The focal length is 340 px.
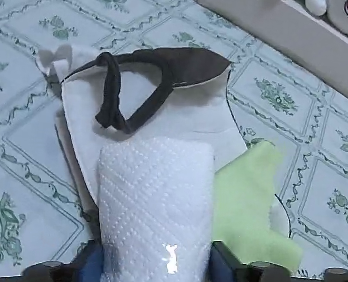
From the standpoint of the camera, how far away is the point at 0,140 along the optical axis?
0.211 meters

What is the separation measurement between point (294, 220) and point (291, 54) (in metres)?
0.226

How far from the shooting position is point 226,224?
164 millimetres

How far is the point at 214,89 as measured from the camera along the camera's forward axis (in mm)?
233

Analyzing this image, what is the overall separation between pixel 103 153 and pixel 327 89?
0.308m

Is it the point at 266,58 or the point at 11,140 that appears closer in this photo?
the point at 11,140

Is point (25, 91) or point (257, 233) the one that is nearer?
point (257, 233)

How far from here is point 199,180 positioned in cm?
14.4

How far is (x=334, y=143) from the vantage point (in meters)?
0.316

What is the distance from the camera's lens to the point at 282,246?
16.4 centimetres

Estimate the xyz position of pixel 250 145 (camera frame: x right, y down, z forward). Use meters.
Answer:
(0.061, 0.003, 0.277)

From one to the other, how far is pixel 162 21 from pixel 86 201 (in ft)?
0.762

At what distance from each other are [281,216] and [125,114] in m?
0.122

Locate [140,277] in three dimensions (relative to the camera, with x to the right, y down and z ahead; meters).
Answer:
(-0.012, 0.049, 0.120)

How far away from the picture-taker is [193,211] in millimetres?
135

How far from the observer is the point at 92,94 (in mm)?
213

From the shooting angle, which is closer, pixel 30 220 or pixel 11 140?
pixel 30 220
